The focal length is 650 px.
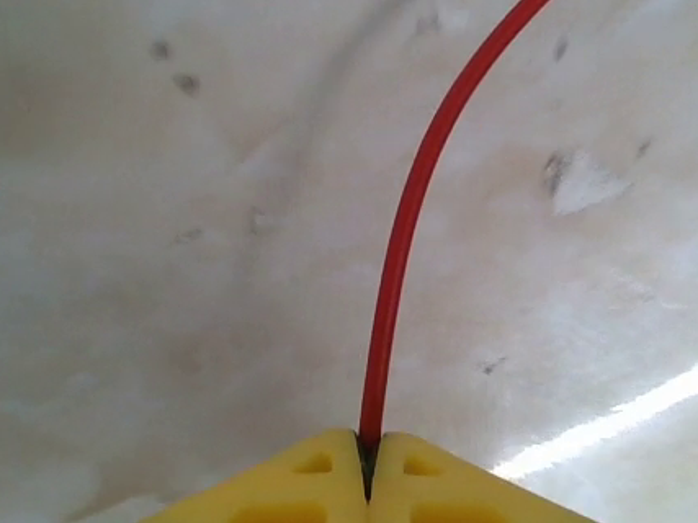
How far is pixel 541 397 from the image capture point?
130mm

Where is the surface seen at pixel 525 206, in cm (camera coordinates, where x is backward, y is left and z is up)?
(-12.9, -3.6, 1.1)

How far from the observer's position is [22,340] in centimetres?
13.1

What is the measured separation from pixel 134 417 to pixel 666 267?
112 mm

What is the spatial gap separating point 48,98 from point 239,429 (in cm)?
7.7

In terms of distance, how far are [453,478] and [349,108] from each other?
0.077 m

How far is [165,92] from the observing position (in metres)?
0.128

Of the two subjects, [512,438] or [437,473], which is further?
[512,438]

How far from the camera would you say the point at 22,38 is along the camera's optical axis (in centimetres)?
12.8

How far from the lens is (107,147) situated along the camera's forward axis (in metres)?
0.129

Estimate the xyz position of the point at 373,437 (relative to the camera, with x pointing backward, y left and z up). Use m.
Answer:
(-0.096, -0.004, -0.026)

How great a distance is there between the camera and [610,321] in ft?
0.425

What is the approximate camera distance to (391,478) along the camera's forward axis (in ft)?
0.257

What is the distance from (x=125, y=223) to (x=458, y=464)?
8.3cm

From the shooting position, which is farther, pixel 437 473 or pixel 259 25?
pixel 259 25

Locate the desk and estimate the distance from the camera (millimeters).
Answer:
(97, 164), 129 millimeters

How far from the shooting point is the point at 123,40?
128 millimetres
